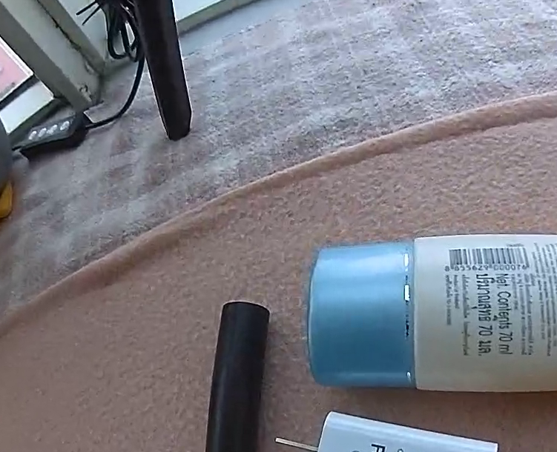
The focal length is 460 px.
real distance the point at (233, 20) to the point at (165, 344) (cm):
22.6
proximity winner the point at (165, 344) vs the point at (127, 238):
point at (165, 344)
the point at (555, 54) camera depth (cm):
18.8
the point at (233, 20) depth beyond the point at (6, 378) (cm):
9.1
